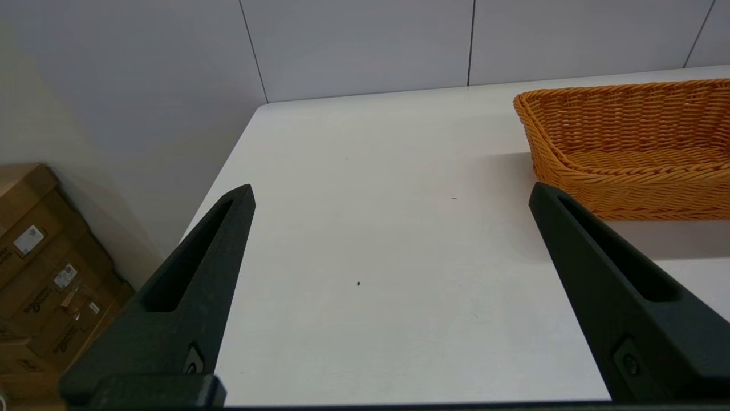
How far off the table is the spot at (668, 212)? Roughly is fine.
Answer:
About 2 cm
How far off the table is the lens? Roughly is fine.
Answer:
About 29 cm
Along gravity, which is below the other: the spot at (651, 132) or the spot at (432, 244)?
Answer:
The spot at (432, 244)
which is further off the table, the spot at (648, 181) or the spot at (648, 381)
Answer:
The spot at (648, 381)
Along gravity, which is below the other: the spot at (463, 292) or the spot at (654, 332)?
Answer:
The spot at (463, 292)
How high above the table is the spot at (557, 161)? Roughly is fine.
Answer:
About 9 cm
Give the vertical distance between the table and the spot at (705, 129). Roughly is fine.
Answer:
About 3 cm
